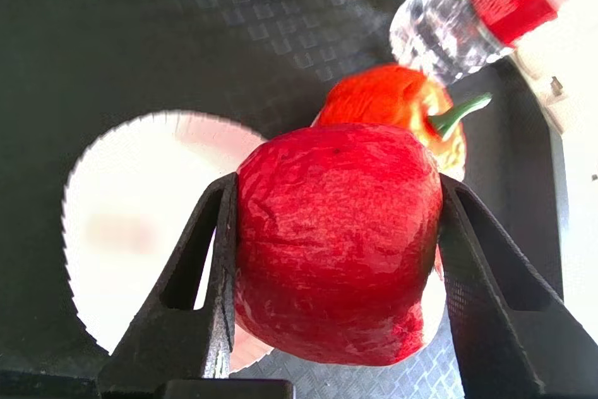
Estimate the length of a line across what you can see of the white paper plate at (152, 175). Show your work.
Actual span ≈ 8.4 cm
Endpoints: (71, 288), (198, 112)
Span in the image = √((198 − 71)² + (288 − 112)²) = 217 px
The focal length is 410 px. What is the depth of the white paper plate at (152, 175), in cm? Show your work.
Distance = focal length × actual span / span in the image = 410 × 8.4 / 217 = 15.9 cm
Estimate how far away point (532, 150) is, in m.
0.351
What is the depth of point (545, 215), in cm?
32.5
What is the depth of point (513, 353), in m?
0.071
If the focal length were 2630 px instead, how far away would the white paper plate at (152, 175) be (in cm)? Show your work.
Distance = focal length × actual span / span in the image = 2630 × 8.4 / 217 = 101.8 cm
